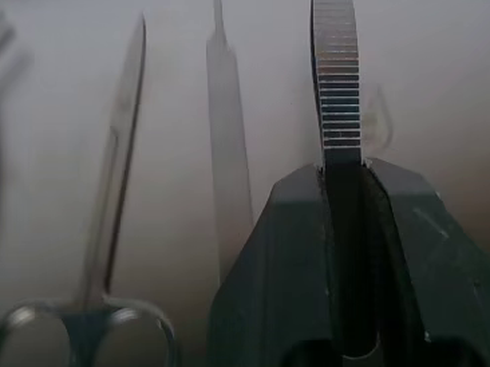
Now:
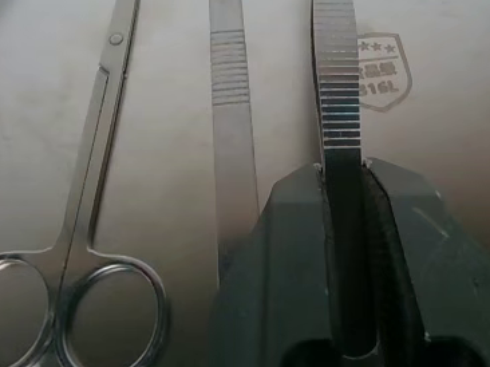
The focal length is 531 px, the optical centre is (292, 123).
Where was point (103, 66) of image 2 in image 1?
[113, 127]
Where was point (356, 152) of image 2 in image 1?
on the gripper
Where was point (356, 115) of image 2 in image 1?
on the gripper
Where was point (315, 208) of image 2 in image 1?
on the gripper
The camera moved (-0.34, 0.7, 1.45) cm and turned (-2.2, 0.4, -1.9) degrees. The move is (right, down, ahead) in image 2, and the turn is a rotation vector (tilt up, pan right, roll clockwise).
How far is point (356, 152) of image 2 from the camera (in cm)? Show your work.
In image 1: it moves with the camera, so can't triangulate
Estimated depth ≈ 9.6 cm
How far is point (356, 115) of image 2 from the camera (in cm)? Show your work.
In image 1: it moves with the camera, so can't triangulate
Estimated depth ≈ 11.2 cm
